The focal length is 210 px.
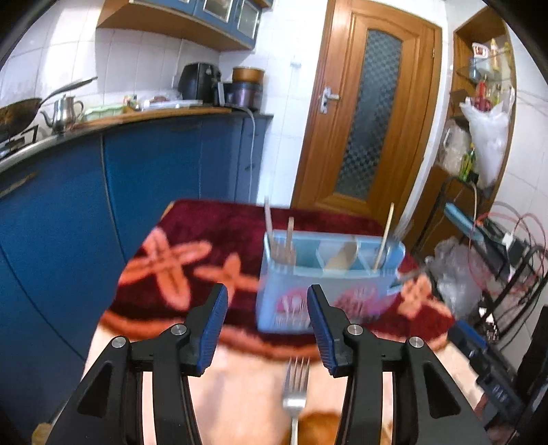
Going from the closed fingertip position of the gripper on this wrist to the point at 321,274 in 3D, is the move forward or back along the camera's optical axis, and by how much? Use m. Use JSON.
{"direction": "forward", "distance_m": 0.058}

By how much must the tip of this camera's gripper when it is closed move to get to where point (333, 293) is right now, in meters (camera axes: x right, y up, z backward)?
(0.067, -0.027, -0.076)

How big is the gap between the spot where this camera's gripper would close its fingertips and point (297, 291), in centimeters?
7.8

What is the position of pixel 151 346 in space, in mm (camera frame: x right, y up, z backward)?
(-49, -46, -68)

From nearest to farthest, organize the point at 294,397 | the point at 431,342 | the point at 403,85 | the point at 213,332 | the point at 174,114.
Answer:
the point at 213,332, the point at 294,397, the point at 431,342, the point at 174,114, the point at 403,85

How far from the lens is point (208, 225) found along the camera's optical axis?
0.402 metres

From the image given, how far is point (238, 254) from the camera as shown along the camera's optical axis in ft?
1.144

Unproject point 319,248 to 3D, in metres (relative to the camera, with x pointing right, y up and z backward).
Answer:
(0.059, -0.016, -0.249)

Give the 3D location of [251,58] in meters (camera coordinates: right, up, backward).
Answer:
(-0.132, 1.316, -1.176)

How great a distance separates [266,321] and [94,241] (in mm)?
579

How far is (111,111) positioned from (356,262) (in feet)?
3.661

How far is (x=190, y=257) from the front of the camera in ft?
1.052

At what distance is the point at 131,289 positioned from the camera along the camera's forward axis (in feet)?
0.804

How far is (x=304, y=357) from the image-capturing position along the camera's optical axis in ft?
0.695

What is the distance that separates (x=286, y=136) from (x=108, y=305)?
4.845 feet

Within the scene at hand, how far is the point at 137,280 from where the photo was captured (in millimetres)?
258

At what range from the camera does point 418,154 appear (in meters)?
1.123

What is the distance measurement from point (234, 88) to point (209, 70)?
0.285m

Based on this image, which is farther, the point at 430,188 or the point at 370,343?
the point at 430,188

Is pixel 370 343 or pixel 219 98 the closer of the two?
pixel 370 343

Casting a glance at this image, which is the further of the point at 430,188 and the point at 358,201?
the point at 358,201

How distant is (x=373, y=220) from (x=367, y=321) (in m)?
0.368

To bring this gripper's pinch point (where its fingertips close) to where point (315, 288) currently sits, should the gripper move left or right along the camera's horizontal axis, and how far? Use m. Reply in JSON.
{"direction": "right", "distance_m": 0.026}

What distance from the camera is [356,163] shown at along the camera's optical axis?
1.305 meters

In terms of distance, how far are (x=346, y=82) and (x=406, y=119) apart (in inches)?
18.36

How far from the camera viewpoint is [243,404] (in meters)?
0.157

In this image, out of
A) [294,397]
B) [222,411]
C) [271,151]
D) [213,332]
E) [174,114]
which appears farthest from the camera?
[271,151]
